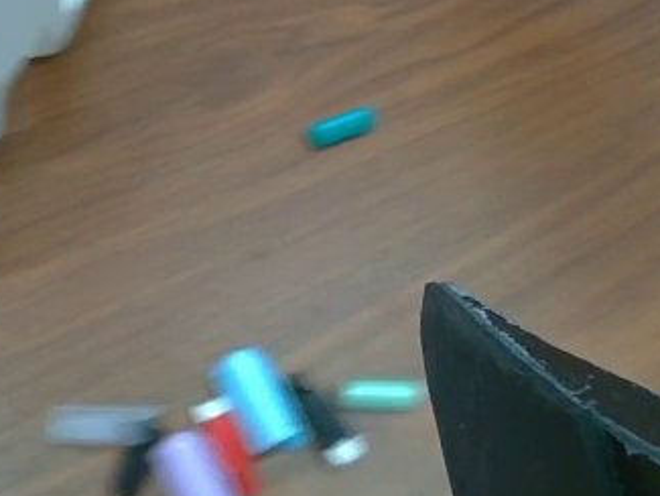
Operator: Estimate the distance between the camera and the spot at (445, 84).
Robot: about 40.6 cm
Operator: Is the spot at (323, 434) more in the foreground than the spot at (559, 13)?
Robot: yes
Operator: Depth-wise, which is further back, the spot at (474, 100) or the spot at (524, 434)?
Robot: the spot at (474, 100)
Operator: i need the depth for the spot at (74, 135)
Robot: about 36.2 cm
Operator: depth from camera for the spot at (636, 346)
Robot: about 37.9 cm
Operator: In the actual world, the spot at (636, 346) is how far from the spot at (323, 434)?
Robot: about 15.2 cm
